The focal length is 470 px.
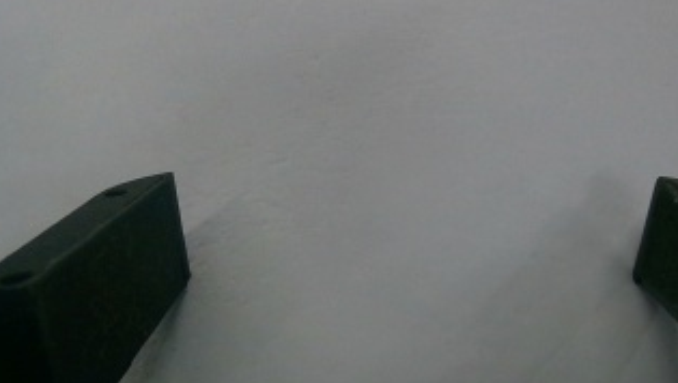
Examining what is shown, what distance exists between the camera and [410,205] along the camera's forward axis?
0.337 ft

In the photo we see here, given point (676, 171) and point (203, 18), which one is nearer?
point (676, 171)

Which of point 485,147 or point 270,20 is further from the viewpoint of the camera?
point 270,20

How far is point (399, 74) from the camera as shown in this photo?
119 mm

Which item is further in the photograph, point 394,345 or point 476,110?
point 476,110

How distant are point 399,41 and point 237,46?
0.138 ft

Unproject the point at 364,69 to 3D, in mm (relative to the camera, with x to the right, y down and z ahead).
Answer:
(7, -31, 120)

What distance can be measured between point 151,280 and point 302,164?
0.141ft

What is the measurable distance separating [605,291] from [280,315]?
6.7 centimetres

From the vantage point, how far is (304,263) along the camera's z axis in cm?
9.9

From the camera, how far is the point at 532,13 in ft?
0.412

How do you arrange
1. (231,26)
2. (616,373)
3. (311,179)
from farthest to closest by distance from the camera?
(231,26) > (311,179) > (616,373)

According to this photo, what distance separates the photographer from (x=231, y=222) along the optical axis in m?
0.104

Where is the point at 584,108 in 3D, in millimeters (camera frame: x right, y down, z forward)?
(61, -21, 111)

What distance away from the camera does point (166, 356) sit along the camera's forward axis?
0.303ft

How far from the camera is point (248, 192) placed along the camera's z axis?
10.7 cm

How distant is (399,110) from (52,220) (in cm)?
8.1

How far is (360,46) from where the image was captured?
0.404 feet

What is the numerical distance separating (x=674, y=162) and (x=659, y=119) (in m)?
0.012

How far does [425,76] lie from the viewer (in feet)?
0.387

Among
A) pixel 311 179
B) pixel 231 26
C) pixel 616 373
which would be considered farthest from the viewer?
pixel 231 26

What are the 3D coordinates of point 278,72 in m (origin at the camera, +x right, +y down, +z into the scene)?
(-0.015, -0.030, 0.121)

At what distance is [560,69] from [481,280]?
0.062m
